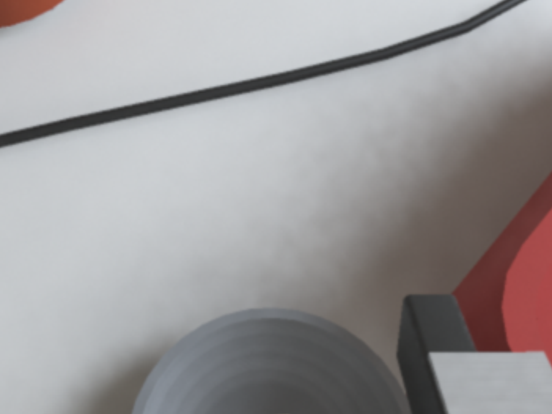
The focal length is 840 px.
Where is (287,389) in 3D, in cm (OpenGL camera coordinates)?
(0.3, -5.4, -25.1)

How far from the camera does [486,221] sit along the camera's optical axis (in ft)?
0.927

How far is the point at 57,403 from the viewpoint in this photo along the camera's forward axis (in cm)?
24.5

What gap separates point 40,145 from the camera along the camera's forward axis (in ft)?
0.892

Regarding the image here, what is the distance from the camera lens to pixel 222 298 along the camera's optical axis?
0.860 feet

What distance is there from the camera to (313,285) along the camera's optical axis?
0.267 meters

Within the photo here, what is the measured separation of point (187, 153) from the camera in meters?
0.278

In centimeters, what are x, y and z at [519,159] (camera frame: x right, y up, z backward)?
(8.2, 1.6, -29.2)

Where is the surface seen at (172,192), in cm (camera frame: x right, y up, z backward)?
(-3.4, 0.5, -27.2)

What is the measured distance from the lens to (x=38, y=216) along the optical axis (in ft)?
0.865

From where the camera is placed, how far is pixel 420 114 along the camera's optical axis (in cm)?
29.3

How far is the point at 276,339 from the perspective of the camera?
0.817ft
